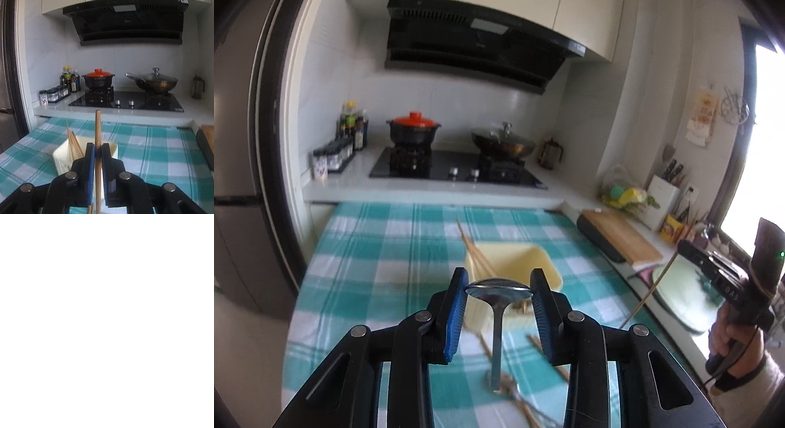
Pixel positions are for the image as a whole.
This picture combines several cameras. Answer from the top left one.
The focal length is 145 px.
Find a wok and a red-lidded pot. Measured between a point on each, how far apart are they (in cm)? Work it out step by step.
Wok: pixel (156, 83), depth ≈ 83.6 cm
Red-lidded pot: pixel (98, 80), depth ≈ 101.7 cm
Offset across the image ≈ 35.9 cm
Depth offset = 101.7 - 83.6 = 18.1 cm
Total distance = √(offset across the image² + depth offset²) = √(35.9² + 18.1²) = 40.2 cm
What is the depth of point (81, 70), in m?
1.384
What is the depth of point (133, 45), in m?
1.154
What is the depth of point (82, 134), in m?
0.715
